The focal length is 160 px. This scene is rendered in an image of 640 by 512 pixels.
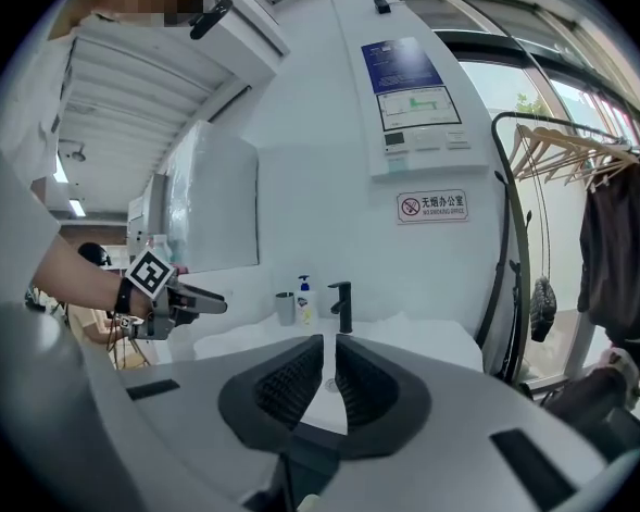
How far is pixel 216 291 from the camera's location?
0.551 metres

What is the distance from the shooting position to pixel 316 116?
2.192 feet

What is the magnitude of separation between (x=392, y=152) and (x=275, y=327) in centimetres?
79.4

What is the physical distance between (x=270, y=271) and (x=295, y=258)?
6.55 inches

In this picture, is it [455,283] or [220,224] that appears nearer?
[455,283]

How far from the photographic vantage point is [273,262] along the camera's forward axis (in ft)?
2.646

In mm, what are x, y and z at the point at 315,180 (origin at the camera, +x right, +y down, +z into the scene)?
(-21, -333, 687)

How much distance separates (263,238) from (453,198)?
0.858 m

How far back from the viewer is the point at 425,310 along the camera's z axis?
0.514 metres

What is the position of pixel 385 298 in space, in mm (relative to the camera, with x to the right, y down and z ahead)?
(245, 161, 580)

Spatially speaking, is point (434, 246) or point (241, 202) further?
point (241, 202)

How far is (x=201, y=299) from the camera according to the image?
0.875 ft

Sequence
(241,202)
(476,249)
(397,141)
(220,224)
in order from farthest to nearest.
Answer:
1. (241,202)
2. (220,224)
3. (397,141)
4. (476,249)

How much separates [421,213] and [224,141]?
36.24 inches

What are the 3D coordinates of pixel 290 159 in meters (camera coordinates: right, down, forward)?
(-0.150, -0.483, 0.742)

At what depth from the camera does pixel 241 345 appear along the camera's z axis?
1.574 ft

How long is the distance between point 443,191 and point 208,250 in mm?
925

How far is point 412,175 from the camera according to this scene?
19.81 inches

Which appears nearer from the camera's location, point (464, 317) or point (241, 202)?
point (464, 317)

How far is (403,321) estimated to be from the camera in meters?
0.465

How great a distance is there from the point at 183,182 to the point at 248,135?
60.5 cm

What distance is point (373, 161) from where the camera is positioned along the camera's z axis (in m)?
0.535

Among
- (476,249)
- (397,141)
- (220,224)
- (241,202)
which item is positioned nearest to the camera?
(476,249)
